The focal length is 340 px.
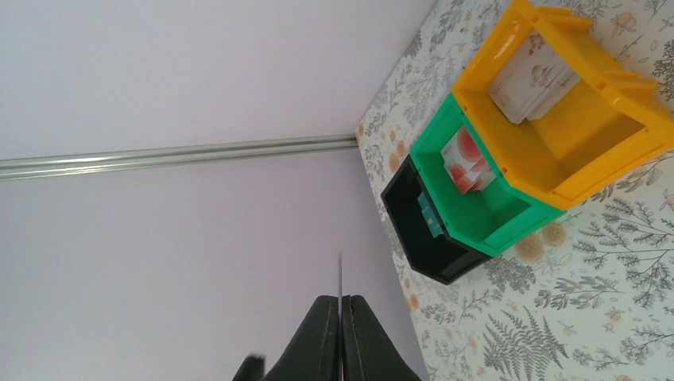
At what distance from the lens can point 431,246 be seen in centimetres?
56.5

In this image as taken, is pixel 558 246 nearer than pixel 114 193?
Yes

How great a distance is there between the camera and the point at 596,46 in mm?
319

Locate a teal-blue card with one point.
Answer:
(430, 215)

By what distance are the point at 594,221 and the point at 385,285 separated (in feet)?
1.574

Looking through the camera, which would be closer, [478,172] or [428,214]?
[478,172]

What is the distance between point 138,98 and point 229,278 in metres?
0.365

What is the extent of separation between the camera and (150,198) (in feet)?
2.262

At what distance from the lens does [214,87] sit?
1.923ft

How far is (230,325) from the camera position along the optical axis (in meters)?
0.643

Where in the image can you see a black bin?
(417, 247)

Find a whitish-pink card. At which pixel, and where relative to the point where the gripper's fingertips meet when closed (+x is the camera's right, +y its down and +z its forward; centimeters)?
[532, 79], offset (20.0, -15.3, 25.8)

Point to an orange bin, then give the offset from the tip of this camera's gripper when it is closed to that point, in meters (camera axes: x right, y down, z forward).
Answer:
(580, 135), offset (0.250, -0.094, 0.256)

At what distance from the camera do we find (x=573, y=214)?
37.2cm

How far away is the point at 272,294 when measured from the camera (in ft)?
2.260

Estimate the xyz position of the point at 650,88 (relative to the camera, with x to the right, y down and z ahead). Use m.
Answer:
(0.256, -0.086, 0.277)

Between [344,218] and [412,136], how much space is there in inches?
10.64

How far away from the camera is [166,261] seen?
2.141ft

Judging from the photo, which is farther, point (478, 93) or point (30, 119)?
point (30, 119)

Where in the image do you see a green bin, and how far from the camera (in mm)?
[493, 209], 470 mm

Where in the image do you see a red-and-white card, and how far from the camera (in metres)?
(465, 159), 0.454 metres

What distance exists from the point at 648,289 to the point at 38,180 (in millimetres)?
927

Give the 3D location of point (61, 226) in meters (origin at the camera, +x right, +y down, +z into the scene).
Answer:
(-0.511, 0.061, 0.623)
